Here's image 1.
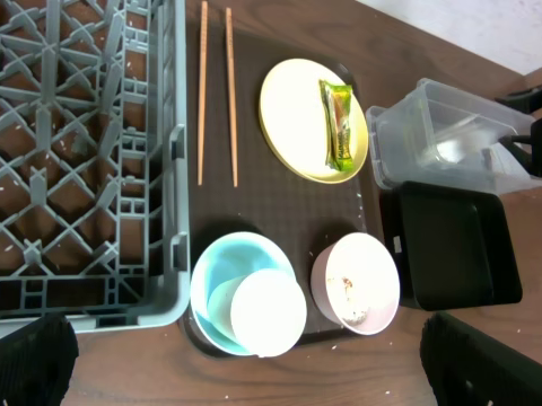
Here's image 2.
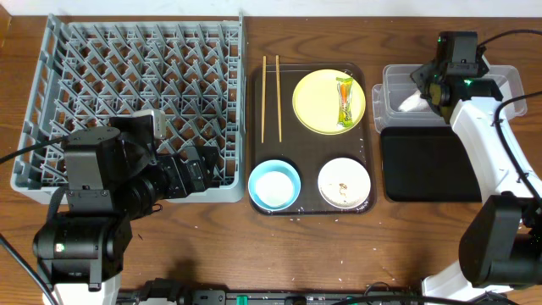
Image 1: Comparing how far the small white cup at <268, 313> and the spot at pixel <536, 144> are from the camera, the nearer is the small white cup at <268, 313>.
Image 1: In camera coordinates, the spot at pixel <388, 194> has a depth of 22.4 in.
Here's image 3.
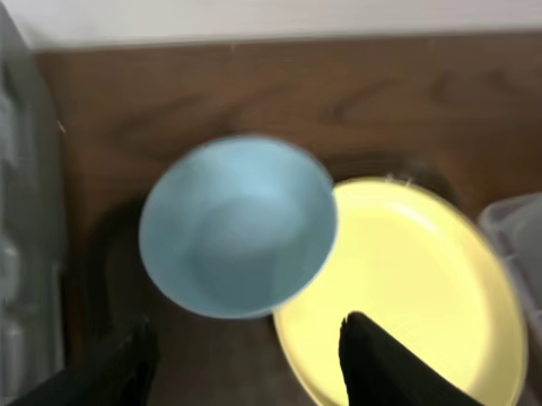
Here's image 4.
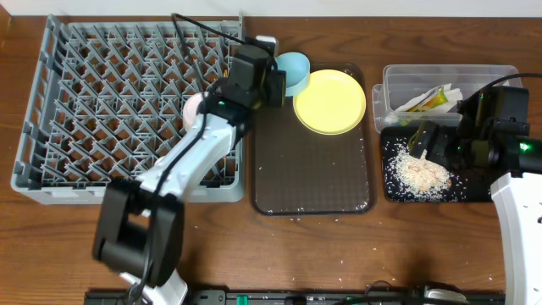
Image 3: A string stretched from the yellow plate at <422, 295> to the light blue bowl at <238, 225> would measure 5.9 in.
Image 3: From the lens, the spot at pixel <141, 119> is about 11.6 in away.
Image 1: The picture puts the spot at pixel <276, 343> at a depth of 12.8 in.
